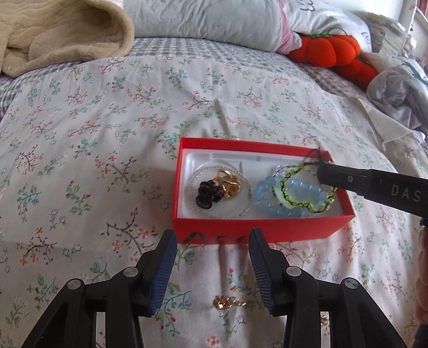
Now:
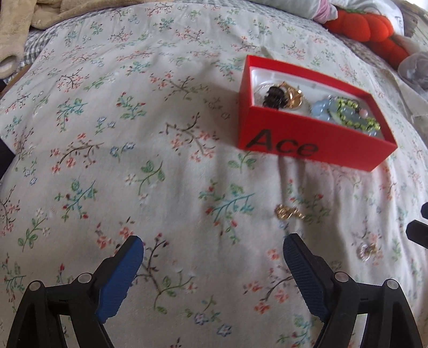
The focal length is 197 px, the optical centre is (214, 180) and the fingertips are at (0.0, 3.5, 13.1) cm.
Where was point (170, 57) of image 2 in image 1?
[116, 131]
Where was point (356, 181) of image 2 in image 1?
[307, 256]
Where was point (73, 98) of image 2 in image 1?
[29, 185]
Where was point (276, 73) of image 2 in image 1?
[215, 152]
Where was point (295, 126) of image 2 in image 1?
[226, 227]
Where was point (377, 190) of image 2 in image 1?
[334, 255]
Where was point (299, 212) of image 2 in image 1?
[239, 300]
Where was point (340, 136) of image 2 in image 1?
[282, 224]
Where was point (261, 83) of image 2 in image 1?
[197, 168]
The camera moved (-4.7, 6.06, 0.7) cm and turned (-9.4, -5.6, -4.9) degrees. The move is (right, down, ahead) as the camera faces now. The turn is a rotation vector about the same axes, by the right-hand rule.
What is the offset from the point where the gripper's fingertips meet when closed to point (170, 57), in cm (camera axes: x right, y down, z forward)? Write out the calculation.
Match in image 1: (116, 131)
Lens distortion: too large to triangulate
Depth by eye ≈ 26.0 cm
Right of the camera ≈ -7.0 cm
Down from the camera ≈ -19.2 cm
Offset = (right, down, depth) − fingertips = (-7.0, -19.2, 26.0) − (0.0, 3.5, 13.1) = (-7.0, -22.7, 12.9) cm
Would closing now pinch that exact spot? no
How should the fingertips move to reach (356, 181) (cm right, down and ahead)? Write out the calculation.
Match in image 1: (307, 256)
Lens distortion: too large to triangulate
Depth by eye ≈ 18.5 cm
Right of the camera ≈ 16.4 cm
Down from the camera ≈ 0.2 cm
Offset = (right, down, depth) − fingertips = (16.4, 0.2, 18.5) − (0.0, 3.5, 13.1) = (16.4, -3.3, 5.4) cm
Would closing now pinch that exact spot? no
